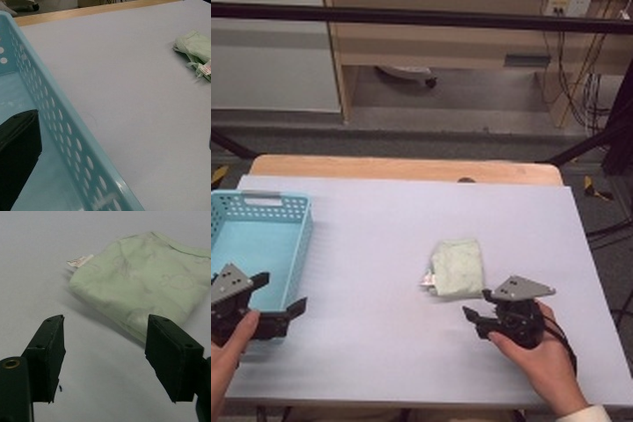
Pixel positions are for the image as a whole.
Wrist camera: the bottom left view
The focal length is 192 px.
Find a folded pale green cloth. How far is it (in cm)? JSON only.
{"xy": [149, 277], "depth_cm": 17.9}
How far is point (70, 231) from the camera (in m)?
0.251
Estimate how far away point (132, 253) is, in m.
0.193
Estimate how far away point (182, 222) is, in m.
0.264
